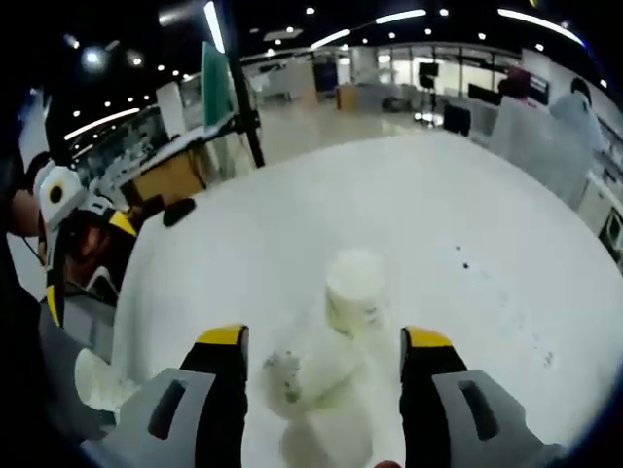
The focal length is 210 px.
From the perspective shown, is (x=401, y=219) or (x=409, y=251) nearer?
(x=409, y=251)

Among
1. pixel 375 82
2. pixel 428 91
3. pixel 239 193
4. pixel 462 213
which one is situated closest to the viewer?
pixel 462 213

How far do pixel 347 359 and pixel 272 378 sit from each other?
0.079 m

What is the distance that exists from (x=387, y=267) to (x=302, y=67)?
5.990 m

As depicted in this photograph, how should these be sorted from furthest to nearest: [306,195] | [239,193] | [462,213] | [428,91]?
1. [428,91]
2. [239,193]
3. [306,195]
4. [462,213]

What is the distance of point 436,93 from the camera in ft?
11.044

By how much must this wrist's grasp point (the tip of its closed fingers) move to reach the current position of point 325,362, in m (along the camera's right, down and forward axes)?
(-0.008, 0.069, 0.052)

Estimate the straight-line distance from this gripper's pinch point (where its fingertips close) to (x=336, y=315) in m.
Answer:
0.035

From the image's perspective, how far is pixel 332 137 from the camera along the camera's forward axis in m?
3.238

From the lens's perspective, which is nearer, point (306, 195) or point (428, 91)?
point (306, 195)

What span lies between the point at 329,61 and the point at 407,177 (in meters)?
5.601

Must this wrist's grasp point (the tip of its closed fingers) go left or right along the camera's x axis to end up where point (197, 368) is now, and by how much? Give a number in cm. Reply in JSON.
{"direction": "left", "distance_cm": 6.1}

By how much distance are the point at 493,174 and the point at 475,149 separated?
0.705 ft

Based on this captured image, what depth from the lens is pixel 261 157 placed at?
0.634 m

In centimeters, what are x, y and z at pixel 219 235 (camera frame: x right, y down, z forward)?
(-18.7, -0.4, 34.5)

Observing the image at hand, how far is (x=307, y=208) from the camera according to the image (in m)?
0.370

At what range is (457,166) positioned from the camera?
1.497ft

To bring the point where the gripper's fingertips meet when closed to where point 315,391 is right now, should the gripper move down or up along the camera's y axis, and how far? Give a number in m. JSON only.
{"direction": "down", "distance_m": 0.091}

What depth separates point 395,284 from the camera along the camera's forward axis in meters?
0.236

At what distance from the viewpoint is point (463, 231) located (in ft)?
0.926

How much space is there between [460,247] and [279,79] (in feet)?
19.646

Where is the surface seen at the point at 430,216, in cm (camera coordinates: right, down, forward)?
(18.4, -3.5, 31.7)

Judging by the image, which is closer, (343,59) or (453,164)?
(453,164)

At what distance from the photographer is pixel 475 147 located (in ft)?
1.907

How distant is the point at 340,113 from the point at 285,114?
4.476 feet

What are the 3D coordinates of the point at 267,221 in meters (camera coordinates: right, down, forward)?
(-0.097, -0.027, 0.356)

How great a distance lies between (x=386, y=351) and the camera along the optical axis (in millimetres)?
179
